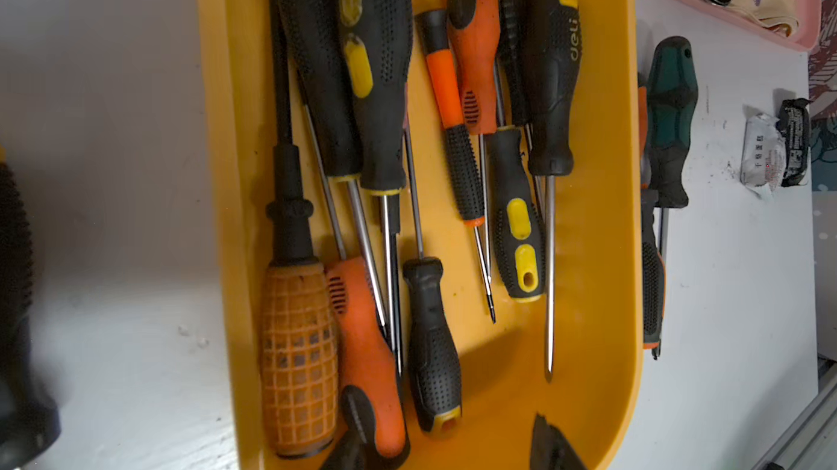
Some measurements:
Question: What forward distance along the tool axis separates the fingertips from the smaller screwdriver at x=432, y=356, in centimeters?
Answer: Approximately 6.8 cm

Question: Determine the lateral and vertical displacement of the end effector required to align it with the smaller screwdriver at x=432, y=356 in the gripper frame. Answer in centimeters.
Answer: Left: 0.7 cm, down: 4.2 cm

